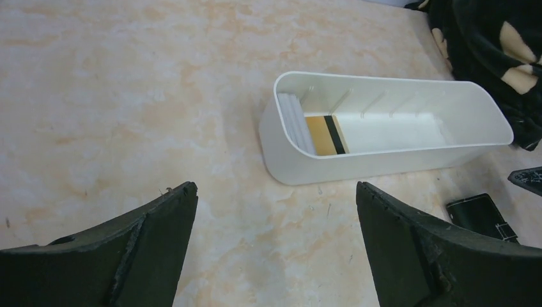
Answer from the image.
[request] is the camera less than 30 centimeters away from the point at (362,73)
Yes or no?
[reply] No.
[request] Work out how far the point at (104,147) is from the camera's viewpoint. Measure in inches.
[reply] About 10.7 inches.
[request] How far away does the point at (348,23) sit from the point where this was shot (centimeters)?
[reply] About 51.2 centimeters.
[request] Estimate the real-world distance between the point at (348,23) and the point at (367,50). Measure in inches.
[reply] About 2.7 inches.
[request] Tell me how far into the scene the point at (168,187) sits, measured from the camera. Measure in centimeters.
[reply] About 27.4 centimeters.
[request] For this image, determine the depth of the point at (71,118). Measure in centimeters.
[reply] About 27.5 centimeters.
